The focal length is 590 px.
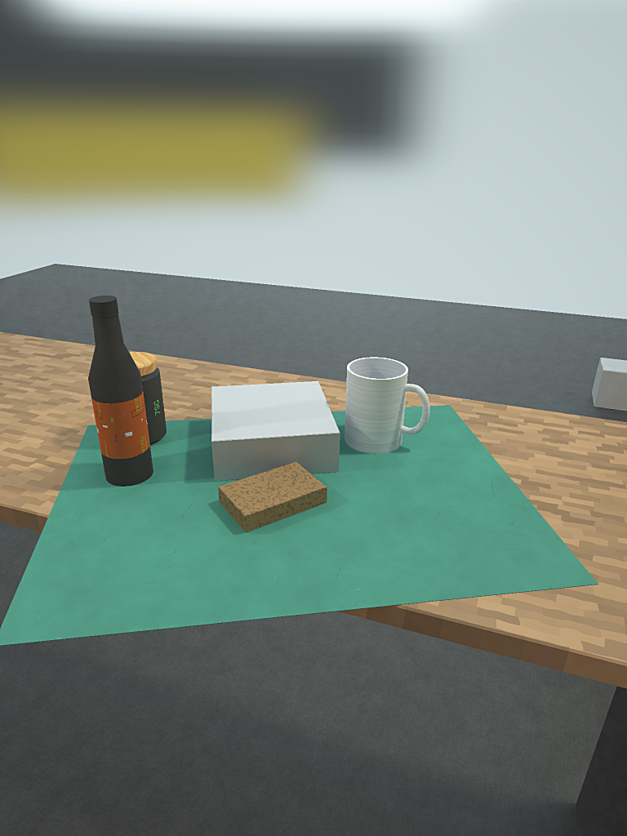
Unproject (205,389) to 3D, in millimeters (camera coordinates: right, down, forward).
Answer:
(-186, -49, 1008)

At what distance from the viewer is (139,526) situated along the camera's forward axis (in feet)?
2.172

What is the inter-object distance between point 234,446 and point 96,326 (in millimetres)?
213

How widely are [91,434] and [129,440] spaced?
0.586 feet

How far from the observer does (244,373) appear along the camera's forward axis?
42.36 inches

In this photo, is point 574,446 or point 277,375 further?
point 277,375

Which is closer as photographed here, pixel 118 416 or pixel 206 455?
pixel 118 416

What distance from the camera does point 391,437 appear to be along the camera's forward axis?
2.656 ft

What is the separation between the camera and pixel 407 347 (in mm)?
4010

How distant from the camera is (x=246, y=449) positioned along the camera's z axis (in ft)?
2.408

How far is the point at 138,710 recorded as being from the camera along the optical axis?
1.507 m

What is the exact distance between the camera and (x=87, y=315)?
4.612m

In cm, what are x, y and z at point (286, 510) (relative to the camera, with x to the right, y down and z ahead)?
(-3.1, 10.7, 67.5)

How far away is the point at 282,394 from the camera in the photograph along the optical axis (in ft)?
2.779

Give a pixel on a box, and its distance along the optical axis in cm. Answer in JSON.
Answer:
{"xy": [272, 429], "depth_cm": 74.9}

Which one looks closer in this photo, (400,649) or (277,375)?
(277,375)

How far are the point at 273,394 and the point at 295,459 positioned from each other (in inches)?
5.26

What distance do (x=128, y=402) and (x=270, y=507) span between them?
0.690 ft
